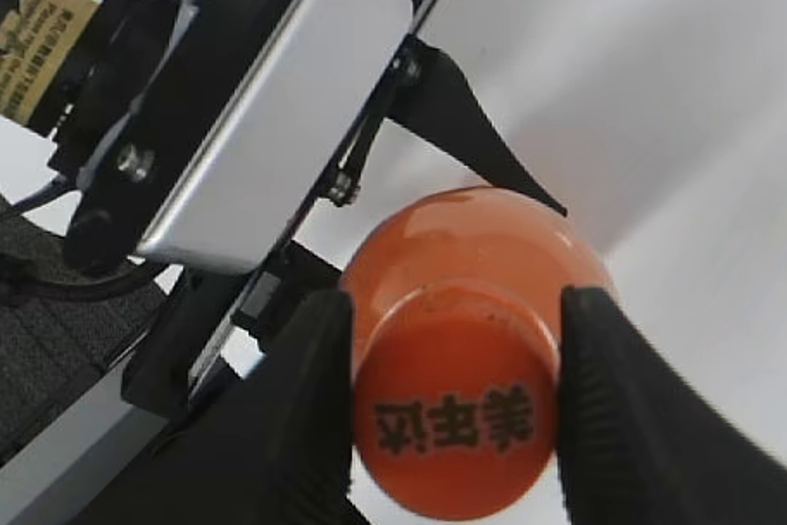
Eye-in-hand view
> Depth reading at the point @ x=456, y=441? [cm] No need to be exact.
11 centimetres
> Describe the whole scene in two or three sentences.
Two black, ridged gripper fingers hold a rounded orange object whose red-orange end has dark Chinese characters on it, appearing upside down. To the left is a metal and black mechanism with screws, cables and a yellow label. The background is a pale, smooth surface, with a patch of dark grey woven-looking material at the left edge.
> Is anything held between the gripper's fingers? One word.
Yes
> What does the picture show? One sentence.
A black gripper holds a shiny orange object with Chinese characters on its end, beside a metal and black mechanism over a pale surface.
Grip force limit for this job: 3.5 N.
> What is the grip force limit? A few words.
3.5 N
